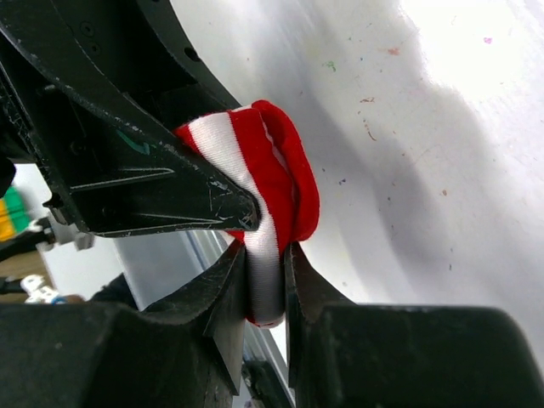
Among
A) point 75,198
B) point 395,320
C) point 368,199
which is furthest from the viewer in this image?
point 368,199

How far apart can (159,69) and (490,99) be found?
14.5 centimetres

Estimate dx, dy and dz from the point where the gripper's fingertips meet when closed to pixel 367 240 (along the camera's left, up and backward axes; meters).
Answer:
(-0.060, -0.005, -0.058)

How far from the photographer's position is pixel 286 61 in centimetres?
21.5

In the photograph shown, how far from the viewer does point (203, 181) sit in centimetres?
12.1

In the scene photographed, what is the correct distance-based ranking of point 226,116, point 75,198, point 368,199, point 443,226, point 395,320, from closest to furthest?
point 395,320
point 226,116
point 75,198
point 443,226
point 368,199

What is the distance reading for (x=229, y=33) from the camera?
25.1cm

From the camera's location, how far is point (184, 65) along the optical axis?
0.493 ft

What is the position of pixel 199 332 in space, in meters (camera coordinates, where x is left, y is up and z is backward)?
(0.017, -0.028, -0.072)

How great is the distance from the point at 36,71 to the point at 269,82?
14.2 centimetres

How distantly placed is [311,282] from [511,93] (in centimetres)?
11.2

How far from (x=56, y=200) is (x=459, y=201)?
18.8cm

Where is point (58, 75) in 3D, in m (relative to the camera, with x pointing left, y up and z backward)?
(0.076, 0.044, -0.114)

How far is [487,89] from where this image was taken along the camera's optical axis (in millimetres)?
136

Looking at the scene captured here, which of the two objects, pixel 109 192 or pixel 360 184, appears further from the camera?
pixel 360 184

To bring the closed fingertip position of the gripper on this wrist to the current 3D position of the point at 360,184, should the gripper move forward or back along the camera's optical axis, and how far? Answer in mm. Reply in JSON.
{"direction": "forward", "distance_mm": 50}

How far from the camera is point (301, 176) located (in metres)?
0.132

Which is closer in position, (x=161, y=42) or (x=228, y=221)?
(x=228, y=221)

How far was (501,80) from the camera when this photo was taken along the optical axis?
132 millimetres

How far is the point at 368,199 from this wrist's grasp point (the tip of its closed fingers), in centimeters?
7.9

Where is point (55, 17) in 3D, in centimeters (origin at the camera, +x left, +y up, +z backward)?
(8.0, 6.7, -11.9)

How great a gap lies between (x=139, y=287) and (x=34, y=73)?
68.6cm

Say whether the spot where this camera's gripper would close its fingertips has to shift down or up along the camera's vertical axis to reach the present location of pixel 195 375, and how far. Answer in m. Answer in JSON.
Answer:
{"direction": "down", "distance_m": 0.018}

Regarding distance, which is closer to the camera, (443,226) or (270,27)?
(443,226)

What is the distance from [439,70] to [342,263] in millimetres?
134

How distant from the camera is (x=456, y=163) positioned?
15.4 centimetres

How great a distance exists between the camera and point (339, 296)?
0.282ft
